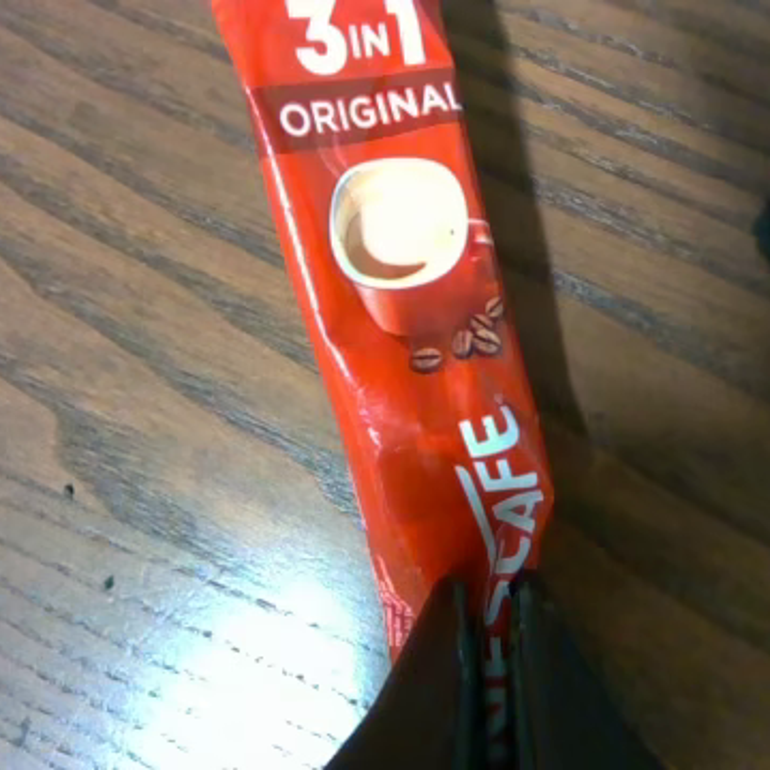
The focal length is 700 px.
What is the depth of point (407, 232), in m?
0.09
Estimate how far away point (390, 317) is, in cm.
9.3
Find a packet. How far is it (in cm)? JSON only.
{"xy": [341, 60], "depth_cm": 9.5}
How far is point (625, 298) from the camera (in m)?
0.11
